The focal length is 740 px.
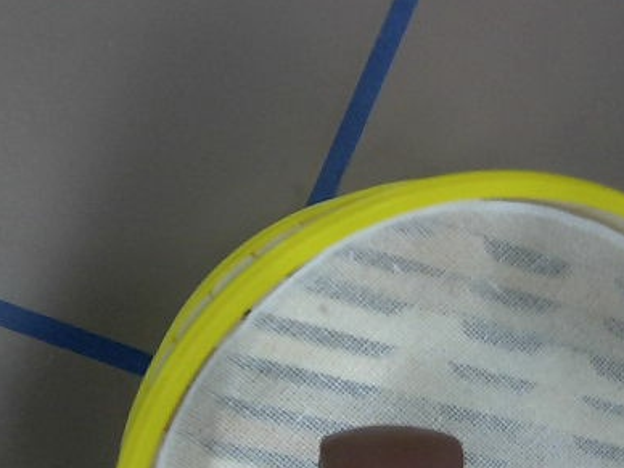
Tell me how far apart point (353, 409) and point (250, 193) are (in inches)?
4.53

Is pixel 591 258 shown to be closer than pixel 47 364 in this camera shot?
Yes

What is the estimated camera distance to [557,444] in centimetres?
24.5

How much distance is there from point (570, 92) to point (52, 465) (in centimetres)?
27.5

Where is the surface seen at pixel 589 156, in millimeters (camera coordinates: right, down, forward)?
(126, -35, 338)

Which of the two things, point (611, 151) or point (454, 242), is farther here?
point (611, 151)

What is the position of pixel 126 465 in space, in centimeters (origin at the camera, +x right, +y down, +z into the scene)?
(-4.9, 6.1, 19.4)

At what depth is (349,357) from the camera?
231 millimetres

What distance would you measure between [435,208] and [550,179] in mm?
34

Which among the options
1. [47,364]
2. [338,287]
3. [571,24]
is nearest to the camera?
[338,287]

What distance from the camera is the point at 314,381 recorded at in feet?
0.75

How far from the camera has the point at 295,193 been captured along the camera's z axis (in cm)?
31.6

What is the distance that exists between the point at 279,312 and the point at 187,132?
4.52 inches

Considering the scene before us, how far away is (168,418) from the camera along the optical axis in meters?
0.20

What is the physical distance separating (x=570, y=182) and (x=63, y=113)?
7.68 inches

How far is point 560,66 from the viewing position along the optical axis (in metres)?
0.33

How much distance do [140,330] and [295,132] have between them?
10.4 centimetres

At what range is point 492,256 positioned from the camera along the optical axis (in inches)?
9.24

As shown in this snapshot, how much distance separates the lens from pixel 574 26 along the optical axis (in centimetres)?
33.5

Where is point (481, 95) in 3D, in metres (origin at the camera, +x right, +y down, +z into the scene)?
(0.074, -0.060, 0.329)

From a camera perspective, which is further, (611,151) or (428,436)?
(611,151)

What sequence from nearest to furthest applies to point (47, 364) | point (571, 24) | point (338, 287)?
point (338, 287), point (47, 364), point (571, 24)

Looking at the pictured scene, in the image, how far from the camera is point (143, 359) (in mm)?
308
